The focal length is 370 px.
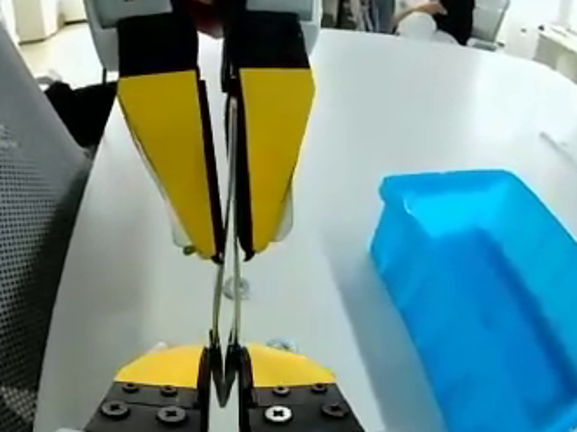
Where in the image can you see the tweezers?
(222, 314)

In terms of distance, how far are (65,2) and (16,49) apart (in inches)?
176.33

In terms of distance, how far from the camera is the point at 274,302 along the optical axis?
0.649 feet

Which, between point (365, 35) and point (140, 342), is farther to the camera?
point (365, 35)

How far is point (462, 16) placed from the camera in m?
1.770

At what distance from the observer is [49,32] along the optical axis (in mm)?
3035

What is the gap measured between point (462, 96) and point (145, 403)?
0.563 m

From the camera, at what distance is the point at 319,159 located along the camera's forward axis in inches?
12.33

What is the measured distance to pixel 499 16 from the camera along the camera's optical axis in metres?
1.834

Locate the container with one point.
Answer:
(506, 314)

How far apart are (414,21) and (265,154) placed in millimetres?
2279

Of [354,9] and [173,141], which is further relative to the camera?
[354,9]

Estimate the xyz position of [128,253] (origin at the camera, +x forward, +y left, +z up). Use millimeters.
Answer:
(208, 96, -24)

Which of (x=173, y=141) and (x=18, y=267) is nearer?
(x=173, y=141)

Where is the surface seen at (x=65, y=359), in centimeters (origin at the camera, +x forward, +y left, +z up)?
(14.8, 10.6, -7.5)

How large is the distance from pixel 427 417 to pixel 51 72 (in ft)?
3.737

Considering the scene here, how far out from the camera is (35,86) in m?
0.220

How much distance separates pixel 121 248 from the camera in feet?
0.690

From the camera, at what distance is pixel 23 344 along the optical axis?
0.170m
